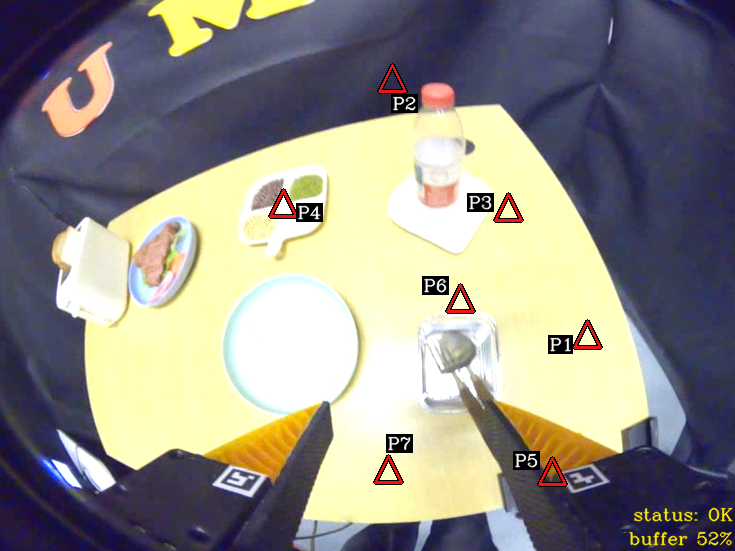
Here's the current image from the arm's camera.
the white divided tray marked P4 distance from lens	19.4 in
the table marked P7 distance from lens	11.1 in
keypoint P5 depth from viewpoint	2.4 in
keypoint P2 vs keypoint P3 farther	keypoint P2
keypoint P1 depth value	11.8 in
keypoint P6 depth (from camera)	14.4 in
